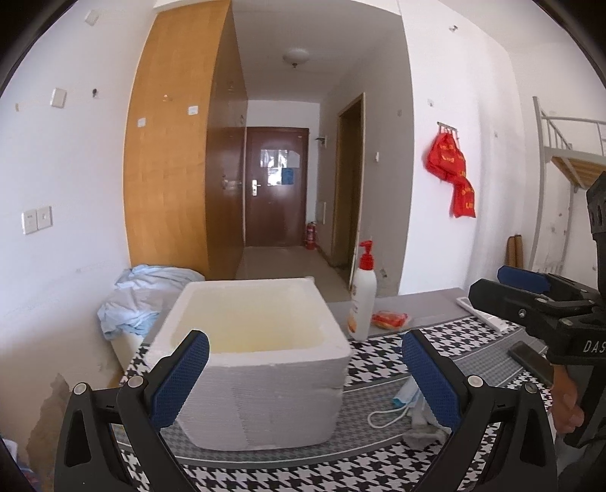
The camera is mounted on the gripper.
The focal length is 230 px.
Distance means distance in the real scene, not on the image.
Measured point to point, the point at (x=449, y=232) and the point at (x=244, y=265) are 8.0 feet apart.
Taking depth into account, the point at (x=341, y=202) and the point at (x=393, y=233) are 4.4 feet apart.
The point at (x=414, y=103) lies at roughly 3.7 feet from the camera.
